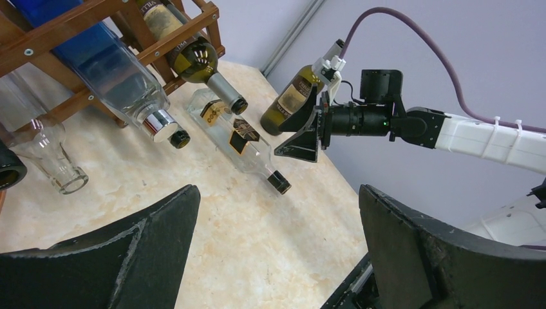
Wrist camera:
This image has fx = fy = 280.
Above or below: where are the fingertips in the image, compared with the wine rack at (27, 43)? below
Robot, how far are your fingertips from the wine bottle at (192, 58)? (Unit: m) 0.355 m
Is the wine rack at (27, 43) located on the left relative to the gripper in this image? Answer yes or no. yes
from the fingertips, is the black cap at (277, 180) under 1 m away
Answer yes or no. yes
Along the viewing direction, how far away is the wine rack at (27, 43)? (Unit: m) 0.253 m
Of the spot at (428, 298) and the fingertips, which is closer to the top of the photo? the fingertips
